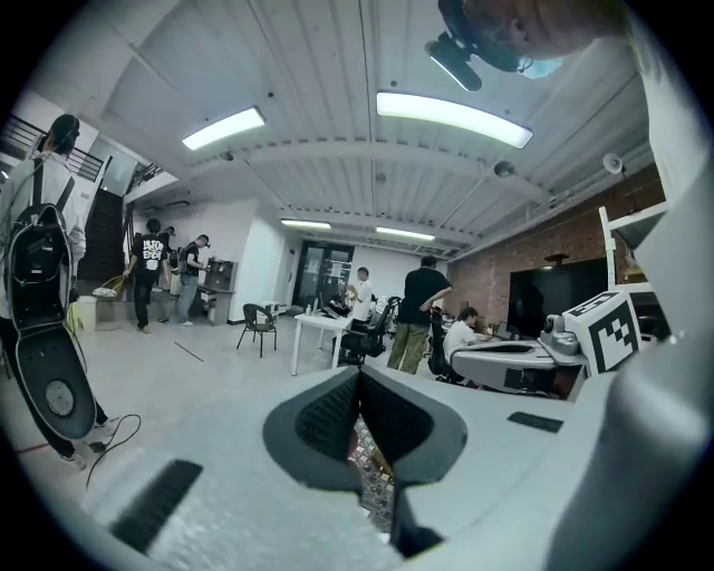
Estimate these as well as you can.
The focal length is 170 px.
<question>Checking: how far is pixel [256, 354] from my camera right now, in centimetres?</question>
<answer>The depth is 216 cm.</answer>
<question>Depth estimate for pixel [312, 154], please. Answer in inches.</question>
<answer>The depth is 67 in.</answer>
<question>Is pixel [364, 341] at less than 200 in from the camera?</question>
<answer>Yep</answer>
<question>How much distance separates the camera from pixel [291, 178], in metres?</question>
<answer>Depth: 2.57 m.</answer>
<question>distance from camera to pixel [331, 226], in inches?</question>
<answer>About 175 in.</answer>
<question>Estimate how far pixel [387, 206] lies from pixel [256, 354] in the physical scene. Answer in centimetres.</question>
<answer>approx 346 cm</answer>
